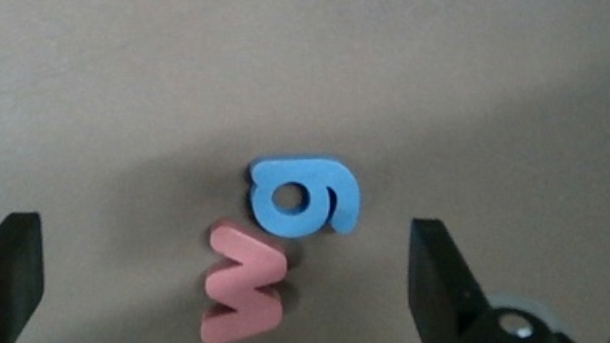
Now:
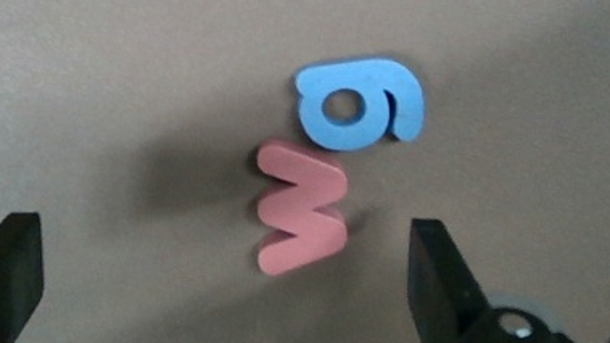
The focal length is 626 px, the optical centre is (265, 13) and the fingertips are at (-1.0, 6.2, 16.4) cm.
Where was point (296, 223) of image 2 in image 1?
[238, 299]
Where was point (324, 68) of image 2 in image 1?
[277, 162]
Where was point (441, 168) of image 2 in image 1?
[370, 260]
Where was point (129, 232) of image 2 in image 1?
[88, 290]
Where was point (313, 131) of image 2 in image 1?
[262, 217]
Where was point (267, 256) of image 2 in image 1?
[209, 328]
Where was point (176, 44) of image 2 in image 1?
[149, 126]
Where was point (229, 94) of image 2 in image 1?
[191, 175]
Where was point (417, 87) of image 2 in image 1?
[355, 187]
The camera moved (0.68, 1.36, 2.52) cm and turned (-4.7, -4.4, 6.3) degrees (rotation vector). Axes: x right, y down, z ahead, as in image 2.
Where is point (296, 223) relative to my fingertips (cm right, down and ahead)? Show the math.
Same point in image 1: (238, 299)
Lens distortion: small
Without the rotation = (238, 299) rotated by (4.7, 4.4, -6.3) degrees = (314, 238)
Shift in x = 314 - 296 = 18 px
Pixels from centre = 314 - 265 = 49 px
Depth = (focal length * move right - pixels from centre * move ahead) / shift = (626 * 0.68 - 49 * 2.52) / 18 = (425.68 - 123.48) / 18 = 302.2 / 18 = 16.8 cm
Right of the camera = (x - centre x) * depth / focal length = (296 - 265) * 16.8 / 626 = 0.8 cm
Down from the camera = (y - centre y) * depth / focal length = (223 - 13) * 16.8 / 626 = 5.6 cm
From the fingertips = (right, down, depth) - fingertips = (0.8, 5.6, 16.8) - (-1.0, 6.2, 16.4) = (1.8, -0.6, 0.4) cm
Would closing now pinch that exact spot? yes
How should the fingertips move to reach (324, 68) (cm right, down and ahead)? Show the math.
Same point in image 1: (277, 162)
Lens distortion: small
Without the rotation = (277, 162) rotated by (4.7, 4.4, -6.3) degrees = (338, 105)
Shift in y = 105 - 68 = 37 px
Pixels from centre = 105 - 13 = 92 px
Depth = (focal length * move down - pixels from centre * move ahead) / shift = (626 * 1.36 - 92 * 2.52) / 37 = (851.36 - 231.84) / 37 = 619.52 / 37 = 16.7 cm
Right of the camera = (x - centre x) * depth / focal length = (324 - 265) * 16.7 / 626 = 1.6 cm
Down from the camera = (y - centre y) * depth / focal length = (68 - 13) * 16.7 / 626 = 1.5 cm
From the fingertips = (right, down, depth) - fingertips = (1.6, 1.5, 16.7) - (-1.0, 6.2, 16.4) = (2.6, -4.7, 0.3) cm
Would closing now pinch that exact spot? no
